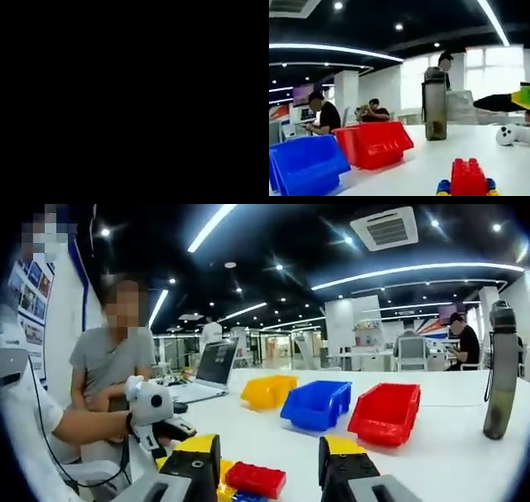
How far away does the red block @ (468, 178) sit from the point where this was shot? Give it in feet. Digits only. 0.5
How far from the camera would you say the spot at pixel (487, 80) is? Give it in feet. Digits only. 15.2
More than 1.6 feet between the camera and the spot at pixel (341, 178)? True or false? False.
How far is the red block @ (468, 178) from the spot at pixel (487, 80)? Give it in feet. Digits only. 16.5
